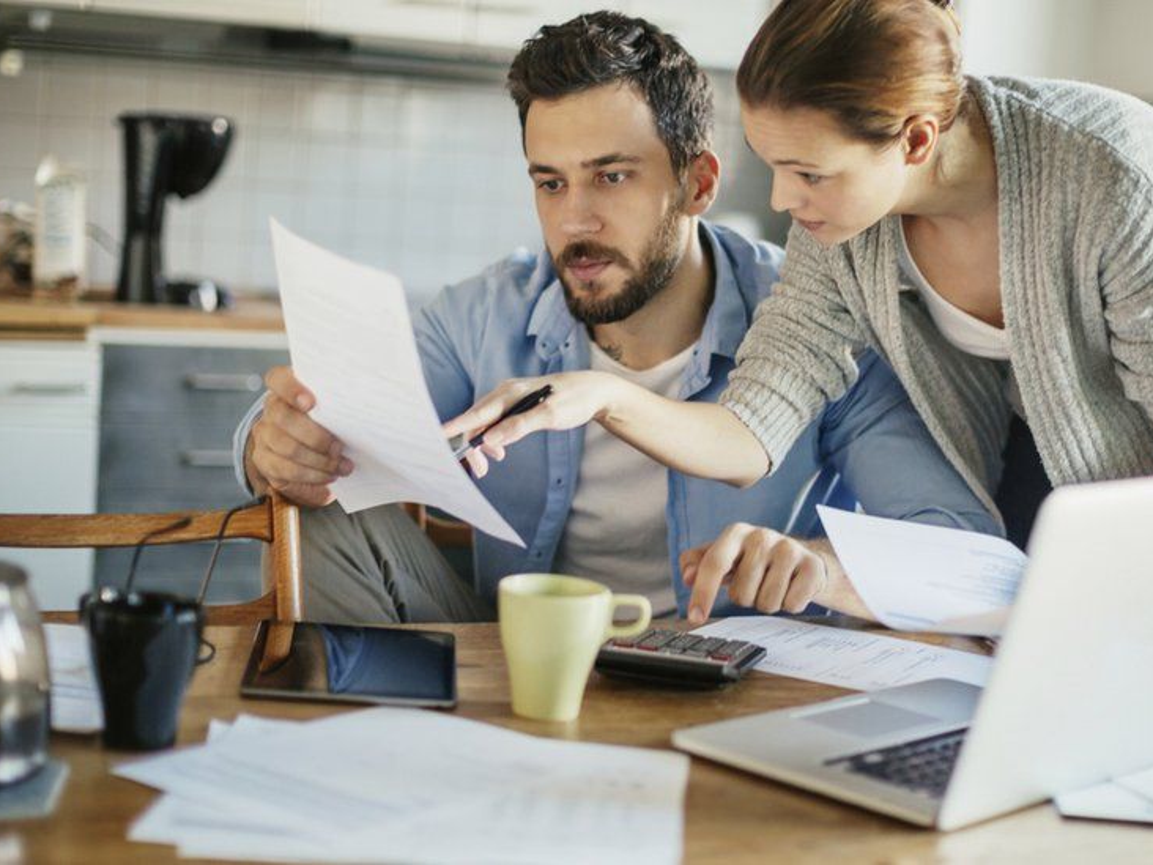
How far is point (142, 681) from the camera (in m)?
1.009
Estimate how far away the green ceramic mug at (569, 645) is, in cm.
113.7
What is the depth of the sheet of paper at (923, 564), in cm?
119.5
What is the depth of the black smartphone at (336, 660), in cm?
122.7
